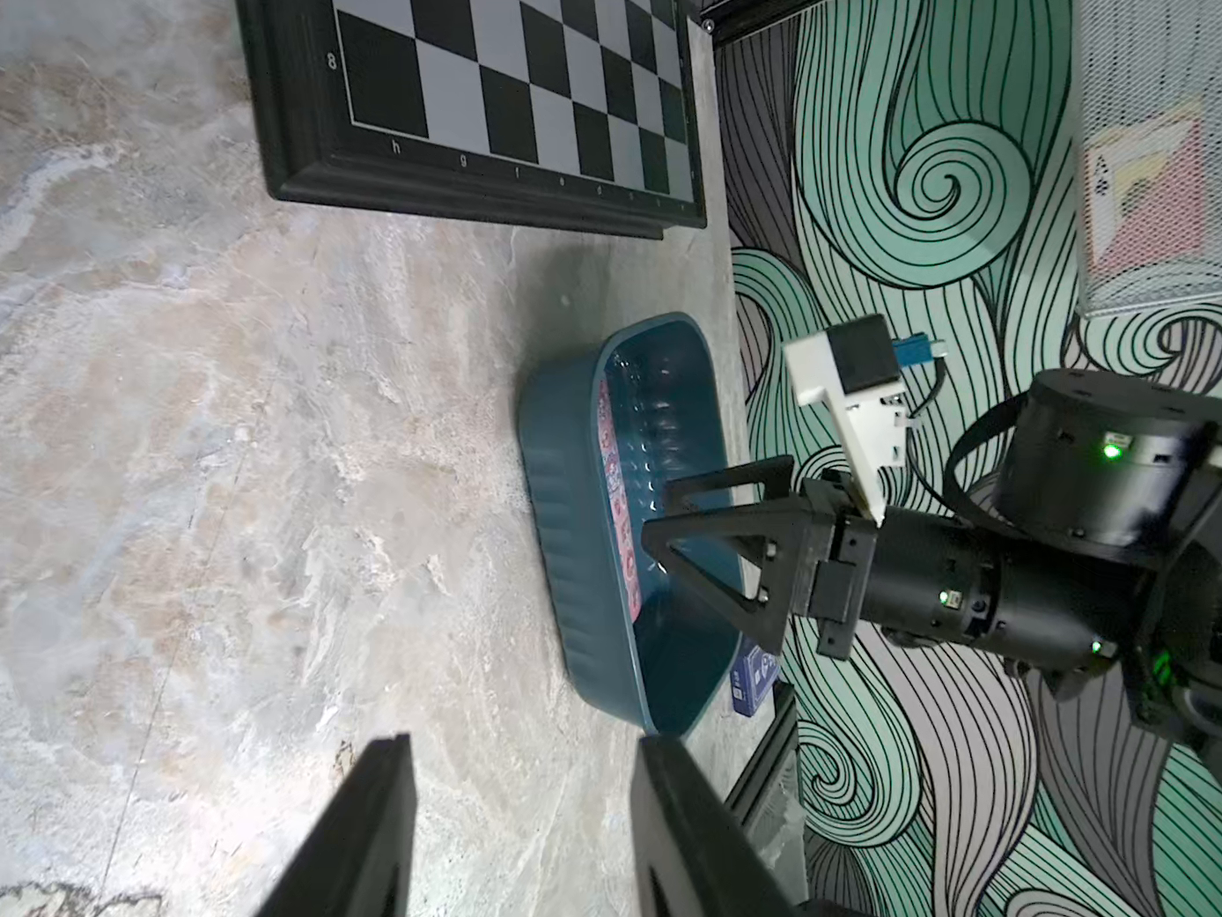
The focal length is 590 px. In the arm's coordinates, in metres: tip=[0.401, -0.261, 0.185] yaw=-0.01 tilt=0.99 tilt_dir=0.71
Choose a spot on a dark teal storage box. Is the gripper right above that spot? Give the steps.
Dark teal storage box: at (667, 680)
Where the gripper would land: (154, 618)
Gap right in the image ≈ 0.317 m
Gap up in the image ≈ -0.081 m
Image right, in the arm's axes = (cos(yaw), sin(yaw)) = (cos(-0.01), sin(-0.01)) = (1.000, -0.010)
Image up, in the arm's axes = (-sin(yaw), cos(yaw)) = (0.010, 1.000)
Move = gap right × image right + gap up × image up = 0.317 × (1.000, -0.010) + (-0.081) × (0.010, 1.000) = (0.316, -0.084) m
New position = tip + move = (0.401, -0.261) + (0.316, -0.084) = (0.717, -0.345) m
Distance to move = √(0.316² + (-0.084)²) = 0.327 m
Lined up (within 0.02 m)? 0.327 ≥ 0.02, so no
